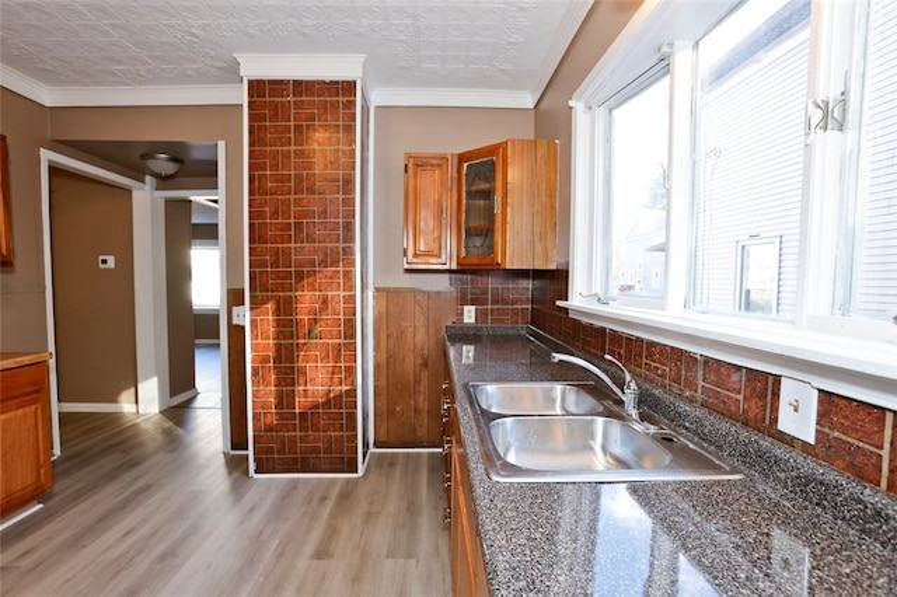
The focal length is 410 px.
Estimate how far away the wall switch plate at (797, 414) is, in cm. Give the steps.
Opposite edges: (800, 381), (795, 438)
Physical size ≈ 11.1 cm
Apparent size = sqrt((800 - 795)^2 + (438 - 381)^2) = 57 px
Depth = focal length * physical size / apparent size = 410 * 11.1 / 57 = 79.8 cm
